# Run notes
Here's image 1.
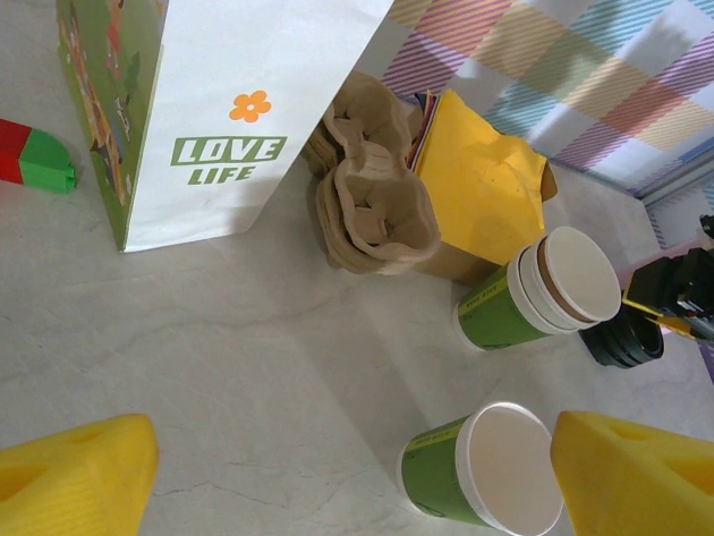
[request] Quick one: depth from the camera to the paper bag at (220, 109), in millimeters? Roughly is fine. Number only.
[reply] 247
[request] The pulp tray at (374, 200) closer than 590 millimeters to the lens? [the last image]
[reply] yes
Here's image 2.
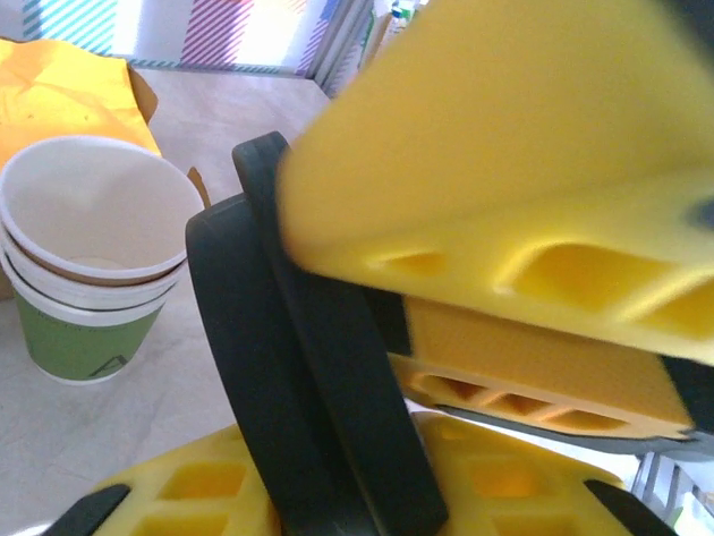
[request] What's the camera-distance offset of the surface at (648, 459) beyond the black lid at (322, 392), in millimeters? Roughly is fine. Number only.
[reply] 499
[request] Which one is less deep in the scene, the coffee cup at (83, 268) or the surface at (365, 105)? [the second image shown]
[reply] surface at (365, 105)
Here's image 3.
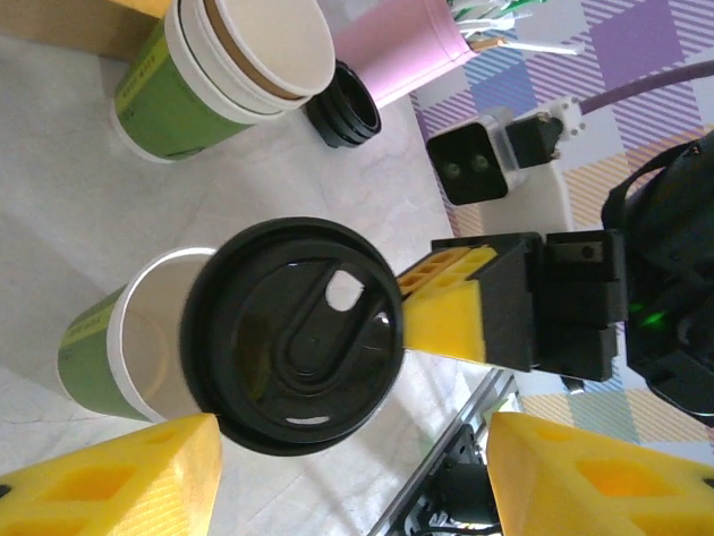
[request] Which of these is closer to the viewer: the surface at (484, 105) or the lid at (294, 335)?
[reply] lid at (294, 335)
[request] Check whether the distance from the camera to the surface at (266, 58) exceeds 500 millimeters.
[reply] no
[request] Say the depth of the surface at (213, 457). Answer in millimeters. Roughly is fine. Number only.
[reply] 89
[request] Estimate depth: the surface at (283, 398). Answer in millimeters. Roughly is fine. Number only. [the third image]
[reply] 150
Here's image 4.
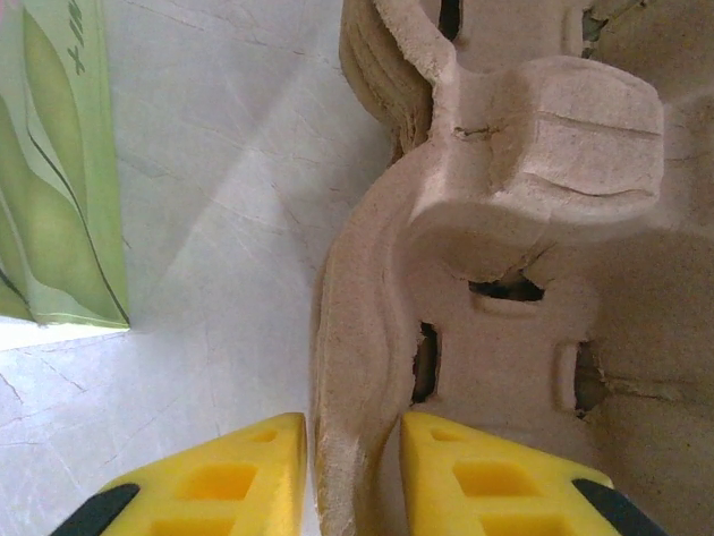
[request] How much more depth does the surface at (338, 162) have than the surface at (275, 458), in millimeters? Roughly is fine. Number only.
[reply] 91
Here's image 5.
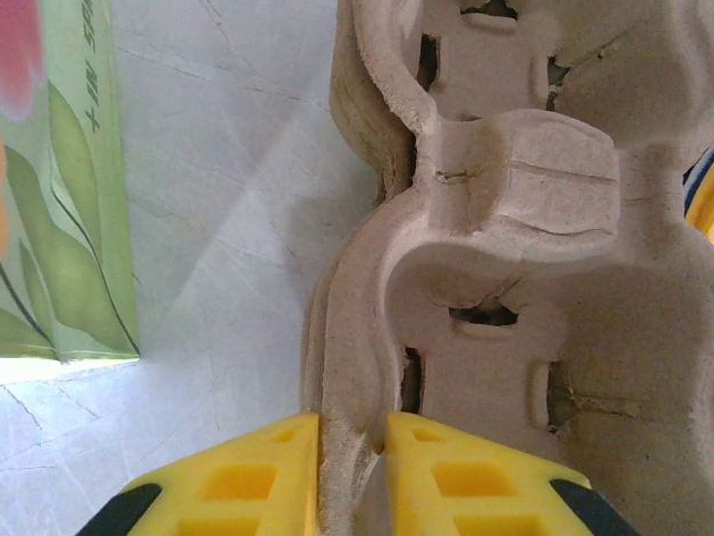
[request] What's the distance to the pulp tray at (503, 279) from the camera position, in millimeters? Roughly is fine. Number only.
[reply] 125
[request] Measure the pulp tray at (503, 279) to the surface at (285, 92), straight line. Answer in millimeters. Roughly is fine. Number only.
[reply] 117
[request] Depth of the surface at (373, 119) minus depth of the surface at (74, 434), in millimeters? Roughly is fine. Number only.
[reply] -27
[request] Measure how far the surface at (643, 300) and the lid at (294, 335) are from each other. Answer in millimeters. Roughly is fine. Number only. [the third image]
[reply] 230
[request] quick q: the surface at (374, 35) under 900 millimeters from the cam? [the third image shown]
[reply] yes
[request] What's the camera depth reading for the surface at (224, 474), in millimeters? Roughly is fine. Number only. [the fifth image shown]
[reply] 70
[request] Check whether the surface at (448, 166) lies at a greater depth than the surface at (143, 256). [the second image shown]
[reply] no
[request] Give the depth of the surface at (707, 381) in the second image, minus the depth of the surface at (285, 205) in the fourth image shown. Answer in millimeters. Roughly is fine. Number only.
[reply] -89
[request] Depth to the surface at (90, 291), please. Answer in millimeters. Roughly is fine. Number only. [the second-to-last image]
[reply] 108
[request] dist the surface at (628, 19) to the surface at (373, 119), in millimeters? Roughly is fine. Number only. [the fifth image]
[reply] 86
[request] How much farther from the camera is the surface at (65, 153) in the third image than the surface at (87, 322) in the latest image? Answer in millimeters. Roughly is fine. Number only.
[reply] 165
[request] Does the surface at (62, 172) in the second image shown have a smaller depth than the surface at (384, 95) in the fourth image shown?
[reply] no
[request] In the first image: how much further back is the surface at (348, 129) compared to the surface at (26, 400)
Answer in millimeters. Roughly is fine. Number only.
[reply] 190
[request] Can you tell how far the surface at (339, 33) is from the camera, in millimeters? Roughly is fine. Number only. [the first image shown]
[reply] 231
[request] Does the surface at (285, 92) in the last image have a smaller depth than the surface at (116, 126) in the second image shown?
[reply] yes
